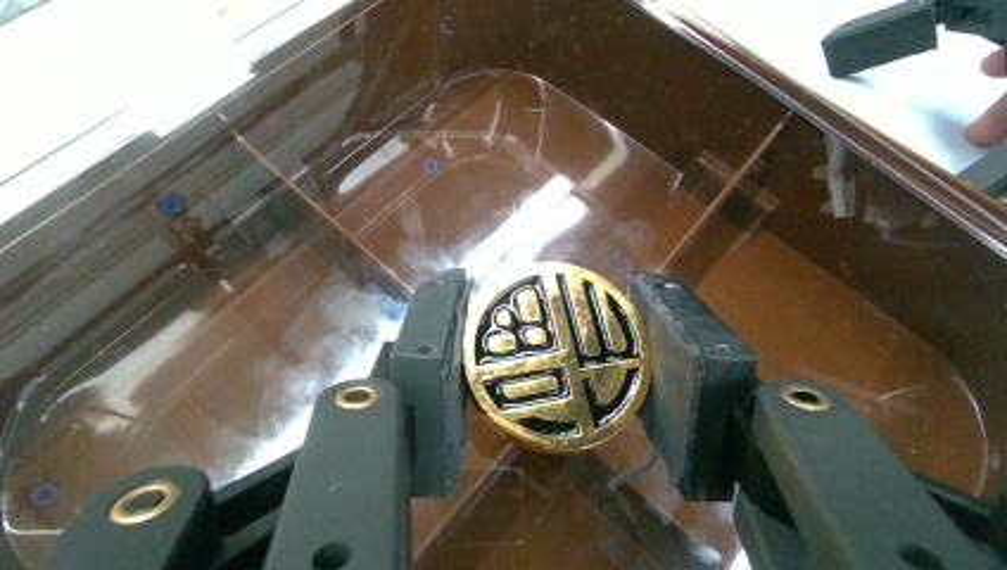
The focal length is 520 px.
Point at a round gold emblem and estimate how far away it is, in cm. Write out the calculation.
Location: (556, 345)
Edge pixels: (517, 277), (596, 442)
Span in pixels = √((596 - 517)² + (442 - 277)²) = 183 px
Physical span ≈ 3.2 cm
Distance = focal length × physical span / span in pixels = 520 × 3.2 / 183 = 9.1 cm
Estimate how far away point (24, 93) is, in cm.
24.0
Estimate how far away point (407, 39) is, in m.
0.19
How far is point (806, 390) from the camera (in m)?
0.07
